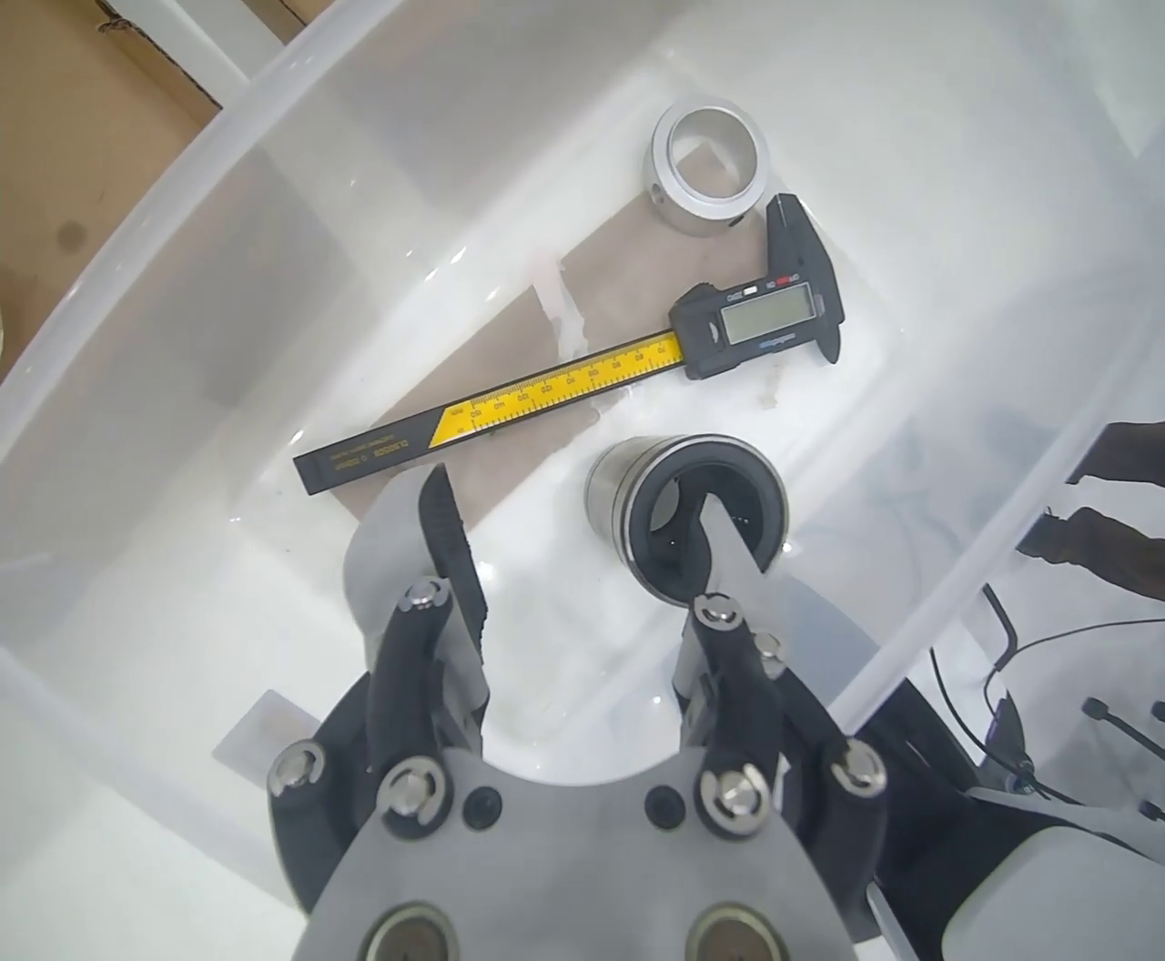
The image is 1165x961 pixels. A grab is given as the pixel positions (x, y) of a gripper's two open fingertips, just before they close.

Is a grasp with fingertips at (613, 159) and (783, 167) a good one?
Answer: Yes

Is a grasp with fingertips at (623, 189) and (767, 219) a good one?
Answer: No

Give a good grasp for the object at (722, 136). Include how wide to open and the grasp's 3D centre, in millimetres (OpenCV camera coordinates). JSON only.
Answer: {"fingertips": [[632, 120], [768, 226]], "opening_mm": 73, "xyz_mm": [55, -138, 180]}

